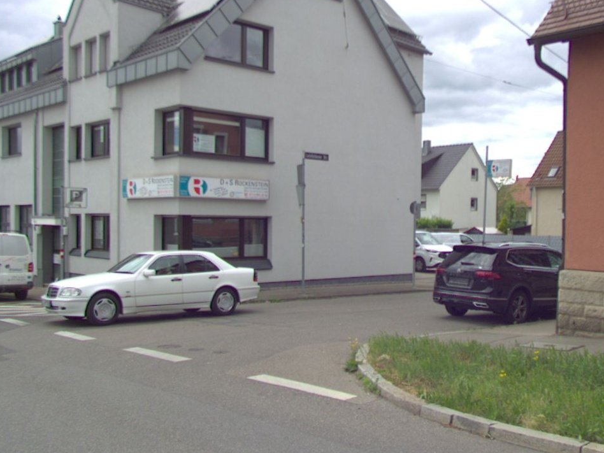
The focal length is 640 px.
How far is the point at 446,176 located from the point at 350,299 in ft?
125

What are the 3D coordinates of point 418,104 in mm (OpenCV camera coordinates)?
(4366, -4422, 23526)

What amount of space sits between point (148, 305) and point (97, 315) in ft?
3.38

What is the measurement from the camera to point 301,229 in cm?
2061

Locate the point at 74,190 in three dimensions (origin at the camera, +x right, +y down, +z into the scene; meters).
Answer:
(-6.68, -1.02, 19.42)

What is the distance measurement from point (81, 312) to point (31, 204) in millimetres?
15013

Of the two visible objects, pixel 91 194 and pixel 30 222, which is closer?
pixel 91 194

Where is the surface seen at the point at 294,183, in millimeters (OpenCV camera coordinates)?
(-226, -1324, 20392)

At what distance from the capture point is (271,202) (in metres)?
19.9

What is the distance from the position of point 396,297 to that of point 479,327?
7413mm

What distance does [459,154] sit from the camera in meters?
55.9

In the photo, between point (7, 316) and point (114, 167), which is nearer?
point (7, 316)

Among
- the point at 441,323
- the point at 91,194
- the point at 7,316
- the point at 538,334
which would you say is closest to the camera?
the point at 538,334

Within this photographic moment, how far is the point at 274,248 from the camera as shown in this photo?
1999 cm

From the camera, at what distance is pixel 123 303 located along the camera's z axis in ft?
41.9

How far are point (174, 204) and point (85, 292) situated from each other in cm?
608

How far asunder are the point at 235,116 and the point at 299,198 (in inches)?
167

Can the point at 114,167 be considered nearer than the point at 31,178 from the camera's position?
Yes

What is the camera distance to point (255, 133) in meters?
20.0

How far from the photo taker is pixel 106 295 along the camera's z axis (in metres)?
12.6

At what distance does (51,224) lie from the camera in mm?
24974

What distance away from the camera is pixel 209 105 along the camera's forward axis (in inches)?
734

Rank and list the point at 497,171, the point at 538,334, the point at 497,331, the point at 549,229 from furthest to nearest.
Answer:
the point at 549,229
the point at 497,171
the point at 497,331
the point at 538,334
